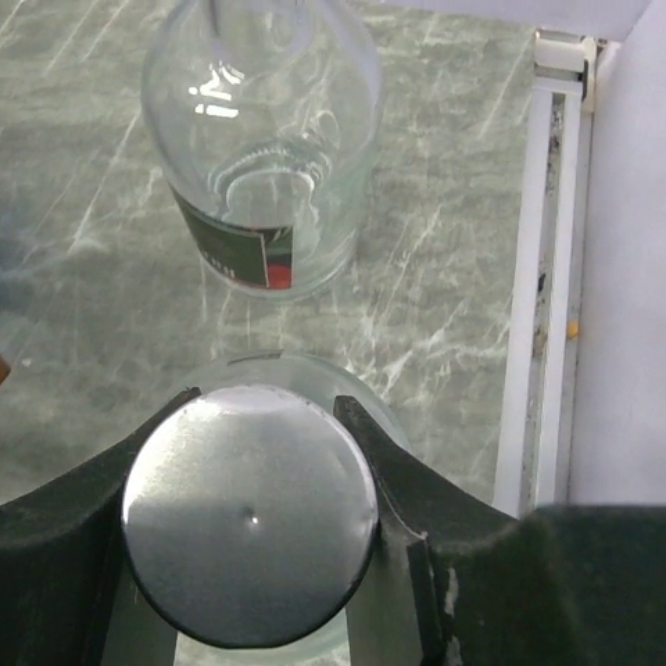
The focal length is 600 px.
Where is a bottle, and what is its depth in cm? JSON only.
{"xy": [260, 83], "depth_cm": 20.4}
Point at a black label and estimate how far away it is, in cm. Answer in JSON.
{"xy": [247, 253], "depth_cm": 26.3}
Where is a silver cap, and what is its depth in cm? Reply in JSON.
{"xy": [247, 516], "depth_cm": 8.0}
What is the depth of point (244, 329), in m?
0.341
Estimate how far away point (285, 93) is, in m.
0.206
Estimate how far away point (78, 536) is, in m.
0.067
